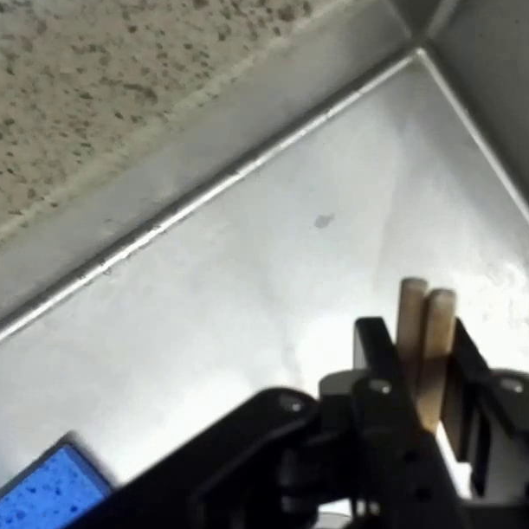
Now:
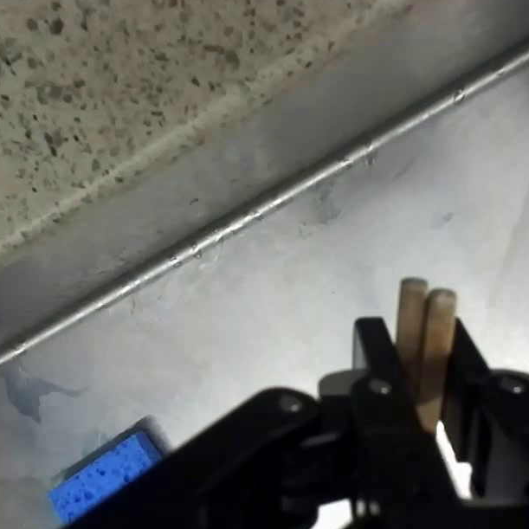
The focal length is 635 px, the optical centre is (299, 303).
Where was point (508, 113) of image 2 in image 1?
[371, 126]
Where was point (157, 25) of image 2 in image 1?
[79, 68]
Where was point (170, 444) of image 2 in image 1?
[99, 454]
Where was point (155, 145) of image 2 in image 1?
[86, 172]
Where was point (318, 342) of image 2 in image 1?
[229, 340]
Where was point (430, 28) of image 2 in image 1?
[307, 61]
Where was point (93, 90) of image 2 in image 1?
[23, 127]
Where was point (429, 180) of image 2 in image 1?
[311, 187]
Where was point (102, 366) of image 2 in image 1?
[21, 388]
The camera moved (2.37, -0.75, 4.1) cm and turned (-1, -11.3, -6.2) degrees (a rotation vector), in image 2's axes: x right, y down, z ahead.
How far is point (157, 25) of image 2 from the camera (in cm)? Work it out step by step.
Match in image 1: (79, 68)
Lens distortion: small
Without the rotation = (79, 68) rotated by (1, 11.3, 6.2) degrees = (236, 51)
Shift in x = 236 - 157 = 79 px
Pixels from centre = 236 - 299 = -63 px
Depth = (focal length * move right - pixels from centre * move ahead) / shift = (635 * 2.37 - (-63) * 4.1) / 79 = (1504.95 - (-258.3)) / 79 = 1763.25 / 79 = 22.3 cm
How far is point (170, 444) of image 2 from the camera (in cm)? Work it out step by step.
Match in image 1: (99, 454)
Lens distortion: small
Without the rotation = (99, 454) rotated by (1, 11.3, 6.2) degrees = (217, 421)
Shift in x = 217 - 170 = 47 px
Pixels from centre = 217 - 299 = -82 px
Depth = (focal length * move right - pixels from centre * move ahead) / shift = (635 * 2.37 - (-82) * 4.1) / 47 = (1504.95 - (-336.2)) / 47 = 1841.15 / 47 = 39.2 cm
